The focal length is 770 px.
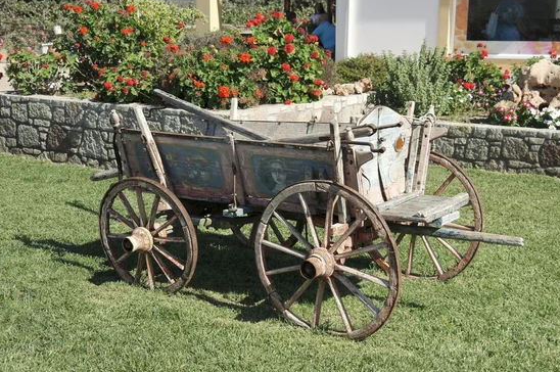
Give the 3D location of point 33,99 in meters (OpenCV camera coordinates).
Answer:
(-3.09, -1.08, 9.59)

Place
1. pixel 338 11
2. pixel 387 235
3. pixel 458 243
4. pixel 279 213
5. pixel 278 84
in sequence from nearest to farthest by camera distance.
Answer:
pixel 387 235 → pixel 279 213 → pixel 458 243 → pixel 278 84 → pixel 338 11

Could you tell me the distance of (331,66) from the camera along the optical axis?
35.0ft

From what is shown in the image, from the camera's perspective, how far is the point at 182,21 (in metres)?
12.6

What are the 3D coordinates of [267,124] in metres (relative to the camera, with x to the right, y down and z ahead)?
(-0.09, -0.43, 5.35)

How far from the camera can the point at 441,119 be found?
943cm

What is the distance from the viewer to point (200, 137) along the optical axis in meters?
4.68

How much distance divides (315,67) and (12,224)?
4.10 meters

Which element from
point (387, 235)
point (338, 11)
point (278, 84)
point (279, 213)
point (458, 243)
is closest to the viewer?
point (387, 235)

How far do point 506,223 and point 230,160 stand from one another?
9.55ft

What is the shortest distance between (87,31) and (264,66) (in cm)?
261

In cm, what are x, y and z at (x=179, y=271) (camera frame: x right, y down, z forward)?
(-71, 60, 542)

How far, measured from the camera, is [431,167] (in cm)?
865

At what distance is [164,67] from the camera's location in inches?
358

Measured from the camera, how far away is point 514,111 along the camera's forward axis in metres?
8.84

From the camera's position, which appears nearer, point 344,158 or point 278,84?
point 344,158

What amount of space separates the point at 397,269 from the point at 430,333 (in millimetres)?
569

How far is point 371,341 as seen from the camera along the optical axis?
4217 millimetres

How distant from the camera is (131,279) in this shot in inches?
202

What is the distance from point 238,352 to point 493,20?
1009cm

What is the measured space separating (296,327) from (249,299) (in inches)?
25.3

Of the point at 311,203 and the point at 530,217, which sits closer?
the point at 311,203
